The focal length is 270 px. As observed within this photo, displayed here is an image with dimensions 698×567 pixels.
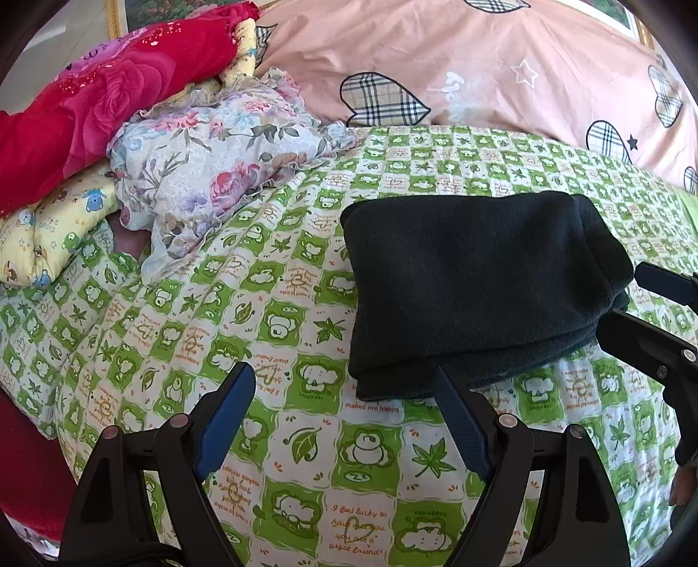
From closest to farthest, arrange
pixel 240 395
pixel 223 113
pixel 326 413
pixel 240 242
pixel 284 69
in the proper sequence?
pixel 240 395 → pixel 326 413 → pixel 240 242 → pixel 223 113 → pixel 284 69

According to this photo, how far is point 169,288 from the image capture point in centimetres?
26.1

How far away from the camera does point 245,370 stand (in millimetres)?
107

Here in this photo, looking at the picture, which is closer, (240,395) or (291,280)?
(240,395)

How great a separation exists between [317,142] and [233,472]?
49.3cm

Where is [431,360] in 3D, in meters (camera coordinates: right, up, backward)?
(0.044, -0.034, -0.127)

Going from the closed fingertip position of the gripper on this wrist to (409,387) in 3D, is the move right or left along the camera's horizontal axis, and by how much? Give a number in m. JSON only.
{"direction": "right", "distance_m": 0.035}

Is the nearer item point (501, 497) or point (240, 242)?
point (501, 497)

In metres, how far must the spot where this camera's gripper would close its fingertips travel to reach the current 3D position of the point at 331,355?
0.066

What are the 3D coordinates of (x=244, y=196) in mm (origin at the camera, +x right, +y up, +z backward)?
(-145, 141, -359)

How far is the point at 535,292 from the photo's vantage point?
141 mm

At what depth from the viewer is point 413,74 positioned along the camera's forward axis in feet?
1.227

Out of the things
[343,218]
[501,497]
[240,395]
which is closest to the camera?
[501,497]

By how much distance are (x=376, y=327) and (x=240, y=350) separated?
0.397 ft

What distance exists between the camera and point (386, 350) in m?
0.133

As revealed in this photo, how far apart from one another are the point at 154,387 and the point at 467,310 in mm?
246

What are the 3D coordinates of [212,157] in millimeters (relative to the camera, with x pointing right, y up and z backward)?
(-189, 197, -321)

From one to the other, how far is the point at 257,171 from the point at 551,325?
16.26 inches

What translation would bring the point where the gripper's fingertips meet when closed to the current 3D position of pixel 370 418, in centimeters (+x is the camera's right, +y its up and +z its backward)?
(1.7, -4.4, -2.5)

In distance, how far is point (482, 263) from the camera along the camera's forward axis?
0.159 m

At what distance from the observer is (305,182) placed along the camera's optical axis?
371 mm

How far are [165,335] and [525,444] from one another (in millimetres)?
281

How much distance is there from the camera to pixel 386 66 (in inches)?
14.93

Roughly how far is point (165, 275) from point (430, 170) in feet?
1.277

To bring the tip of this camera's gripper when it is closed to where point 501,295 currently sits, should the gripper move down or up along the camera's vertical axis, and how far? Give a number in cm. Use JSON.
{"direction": "up", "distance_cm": 3.4}

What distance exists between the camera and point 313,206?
33.0 cm

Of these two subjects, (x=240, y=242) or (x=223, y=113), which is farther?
(x=223, y=113)
